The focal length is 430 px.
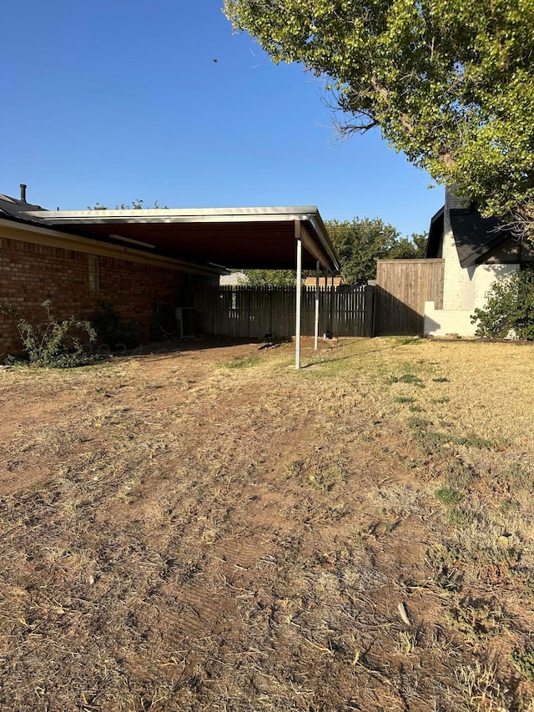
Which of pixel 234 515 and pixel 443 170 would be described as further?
pixel 443 170

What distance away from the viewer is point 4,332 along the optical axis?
27.2 ft

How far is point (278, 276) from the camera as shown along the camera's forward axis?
3631 cm

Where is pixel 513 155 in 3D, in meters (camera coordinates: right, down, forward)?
(4.81, -3.90, 8.47)

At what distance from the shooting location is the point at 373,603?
2041 mm

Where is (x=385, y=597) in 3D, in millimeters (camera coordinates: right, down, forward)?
(569, 1154, 2080)

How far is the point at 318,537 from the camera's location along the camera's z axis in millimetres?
2582

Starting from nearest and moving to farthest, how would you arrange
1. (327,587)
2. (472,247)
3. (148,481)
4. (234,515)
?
1. (327,587)
2. (234,515)
3. (148,481)
4. (472,247)

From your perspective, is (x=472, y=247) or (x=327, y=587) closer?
(x=327, y=587)

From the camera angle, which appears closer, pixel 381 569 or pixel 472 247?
pixel 381 569

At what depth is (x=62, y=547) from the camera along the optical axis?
2459 mm

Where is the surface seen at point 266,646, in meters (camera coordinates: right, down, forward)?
(0.00, 1.19, 1.78)

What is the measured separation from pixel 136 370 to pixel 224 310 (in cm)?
789

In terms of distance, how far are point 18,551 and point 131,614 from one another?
35.7 inches

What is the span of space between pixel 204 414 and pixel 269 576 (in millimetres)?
3094

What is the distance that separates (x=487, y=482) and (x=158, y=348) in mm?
9859

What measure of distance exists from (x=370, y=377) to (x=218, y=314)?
9.54 metres

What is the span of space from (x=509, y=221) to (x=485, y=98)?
322 cm

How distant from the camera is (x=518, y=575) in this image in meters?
2.22

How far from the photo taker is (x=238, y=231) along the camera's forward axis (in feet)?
29.9

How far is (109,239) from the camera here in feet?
35.4

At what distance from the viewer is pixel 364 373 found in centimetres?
775

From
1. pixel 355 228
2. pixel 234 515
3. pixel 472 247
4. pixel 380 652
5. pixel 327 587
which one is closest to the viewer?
pixel 380 652
